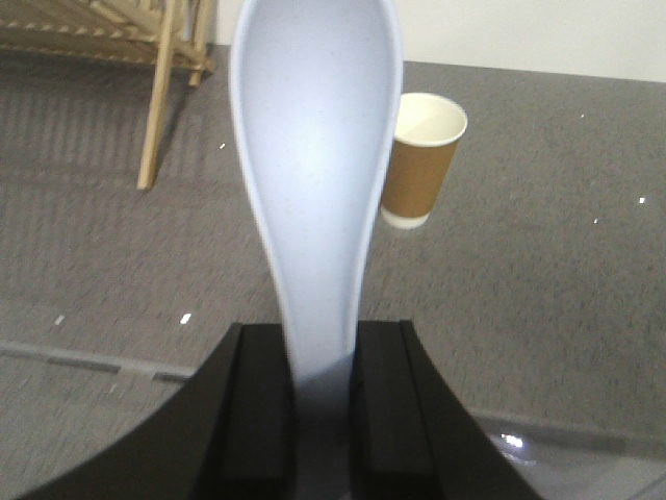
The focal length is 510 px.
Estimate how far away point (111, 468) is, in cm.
6.7
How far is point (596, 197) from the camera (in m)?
0.63
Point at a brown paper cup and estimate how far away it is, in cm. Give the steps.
Position in the image: (431, 125)
Opposite edges: (411, 227), (436, 95)
Size in the image = √((436 - 411)² + (227 - 95)²) = 134 px
True size ≈ 14.5 cm
Distance from the camera = focal length · true size / size in the image = 510 · 14.5 / 134 = 55.2 cm
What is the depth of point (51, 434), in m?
0.42
